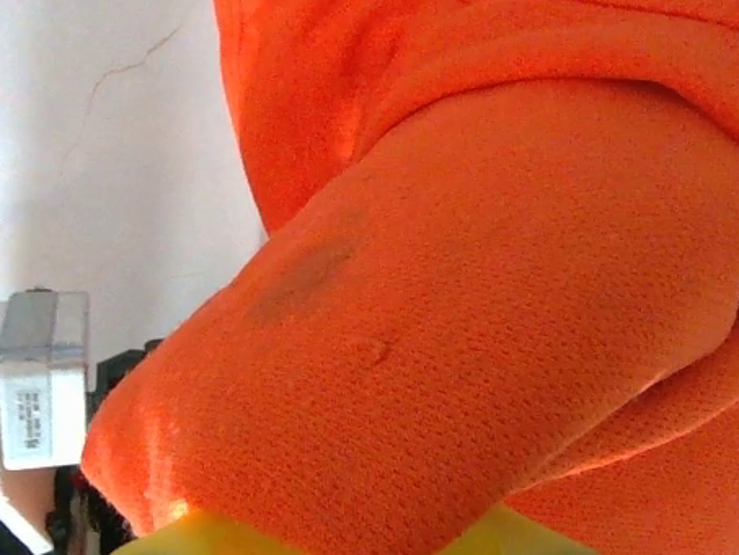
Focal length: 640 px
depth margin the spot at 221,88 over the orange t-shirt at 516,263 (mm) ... 205
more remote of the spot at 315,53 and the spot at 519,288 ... spot at 315,53
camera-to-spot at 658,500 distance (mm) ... 185
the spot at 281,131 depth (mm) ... 268
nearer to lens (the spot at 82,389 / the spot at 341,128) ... spot at 82,389
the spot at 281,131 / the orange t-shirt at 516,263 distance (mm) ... 191
